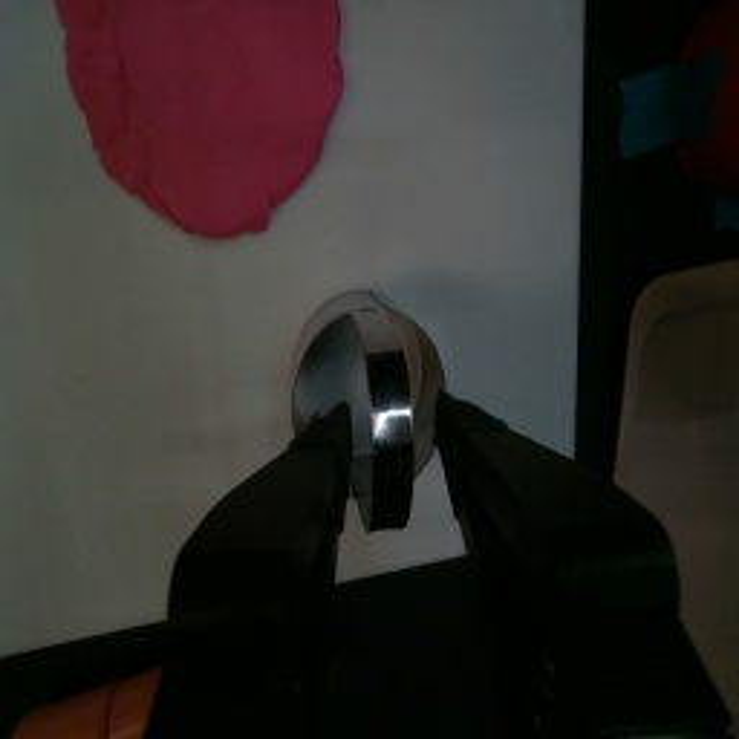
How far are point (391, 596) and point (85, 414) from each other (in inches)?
6.03

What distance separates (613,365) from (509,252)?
7.2cm

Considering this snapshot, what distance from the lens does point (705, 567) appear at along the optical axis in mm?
255

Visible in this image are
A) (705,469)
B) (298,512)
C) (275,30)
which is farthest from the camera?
(705,469)

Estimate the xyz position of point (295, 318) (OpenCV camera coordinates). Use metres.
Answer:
(-0.030, -0.016, 0.194)

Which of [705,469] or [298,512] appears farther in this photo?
[705,469]

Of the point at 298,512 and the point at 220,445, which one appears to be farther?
the point at 220,445

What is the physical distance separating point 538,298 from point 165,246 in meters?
0.16

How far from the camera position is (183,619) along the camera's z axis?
0.230 ft

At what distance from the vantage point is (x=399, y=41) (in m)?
0.18

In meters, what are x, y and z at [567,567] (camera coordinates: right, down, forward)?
(0.031, 0.023, 0.070)

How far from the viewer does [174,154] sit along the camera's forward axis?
17.3 centimetres

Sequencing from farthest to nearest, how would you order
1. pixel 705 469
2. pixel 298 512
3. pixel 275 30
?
pixel 705 469, pixel 275 30, pixel 298 512

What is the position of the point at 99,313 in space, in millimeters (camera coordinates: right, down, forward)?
(-107, -17, 180)

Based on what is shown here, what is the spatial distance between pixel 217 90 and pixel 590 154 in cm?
16.1

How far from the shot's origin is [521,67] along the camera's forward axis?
0.626 feet

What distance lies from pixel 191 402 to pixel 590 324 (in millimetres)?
187

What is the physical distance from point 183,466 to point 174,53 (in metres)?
0.12

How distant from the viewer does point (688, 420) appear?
0.776 feet

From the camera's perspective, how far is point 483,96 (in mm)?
190

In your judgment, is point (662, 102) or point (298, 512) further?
point (662, 102)

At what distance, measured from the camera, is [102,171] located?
171 mm

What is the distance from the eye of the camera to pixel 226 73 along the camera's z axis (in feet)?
0.56
